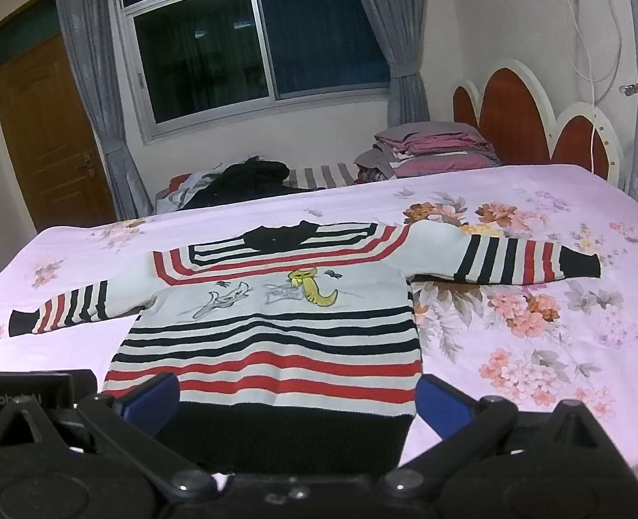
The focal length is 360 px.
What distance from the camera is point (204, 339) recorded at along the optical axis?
19.34 inches

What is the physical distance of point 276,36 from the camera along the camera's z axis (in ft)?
6.439

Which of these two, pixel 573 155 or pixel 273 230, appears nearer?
pixel 273 230

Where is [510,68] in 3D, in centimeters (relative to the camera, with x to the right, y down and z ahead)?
(87.3, -88.1, 132.1)

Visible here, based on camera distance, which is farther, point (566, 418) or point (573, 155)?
point (573, 155)

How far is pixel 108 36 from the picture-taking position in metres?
1.709

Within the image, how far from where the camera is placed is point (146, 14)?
1779 mm

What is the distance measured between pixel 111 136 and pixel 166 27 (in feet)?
2.633

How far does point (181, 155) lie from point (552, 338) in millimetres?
2290

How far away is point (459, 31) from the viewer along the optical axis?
1845 mm

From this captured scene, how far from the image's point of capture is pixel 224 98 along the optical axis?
2.124 meters

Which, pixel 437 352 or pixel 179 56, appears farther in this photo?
pixel 179 56

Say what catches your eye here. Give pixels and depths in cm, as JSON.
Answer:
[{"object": "sheet", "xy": [551, 300], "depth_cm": 46.0}]

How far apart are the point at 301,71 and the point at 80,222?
1.903 m

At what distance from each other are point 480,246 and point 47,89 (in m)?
2.760

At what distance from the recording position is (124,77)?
1925 mm

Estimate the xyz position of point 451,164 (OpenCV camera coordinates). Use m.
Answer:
(0.510, -0.372, 1.308)

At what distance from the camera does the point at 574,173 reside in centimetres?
83.9
